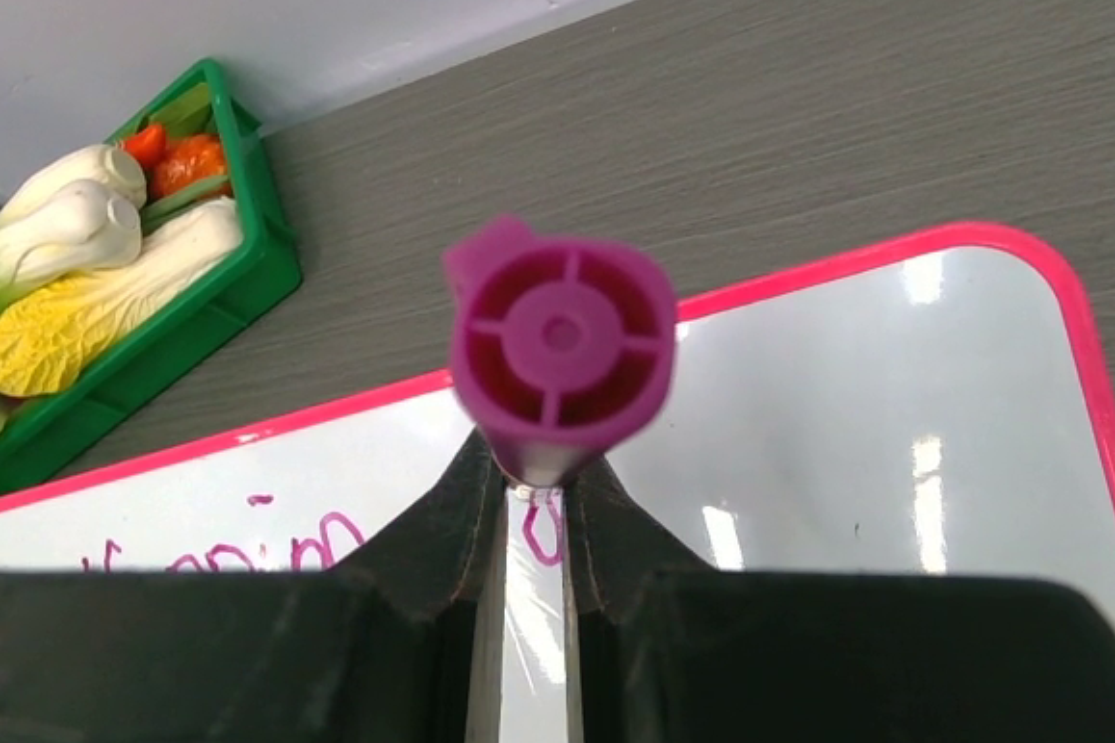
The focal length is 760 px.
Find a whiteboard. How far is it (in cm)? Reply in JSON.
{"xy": [896, 407], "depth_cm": 18.5}
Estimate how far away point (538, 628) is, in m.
0.224
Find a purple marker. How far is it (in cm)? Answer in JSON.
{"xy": [561, 351], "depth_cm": 5.3}
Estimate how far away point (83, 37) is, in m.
0.610
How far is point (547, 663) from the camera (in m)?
0.225
